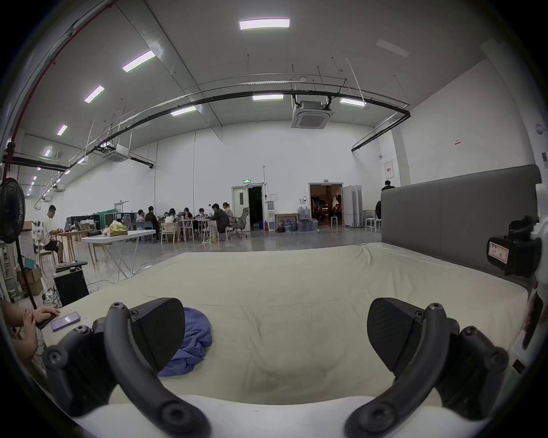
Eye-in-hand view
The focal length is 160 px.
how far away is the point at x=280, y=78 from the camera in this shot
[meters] 4.040 meters
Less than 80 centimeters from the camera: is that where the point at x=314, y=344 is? yes
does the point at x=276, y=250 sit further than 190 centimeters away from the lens yes
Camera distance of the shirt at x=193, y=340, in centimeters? 28.7 centimeters
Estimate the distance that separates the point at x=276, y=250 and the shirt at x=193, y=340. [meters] 3.500 meters
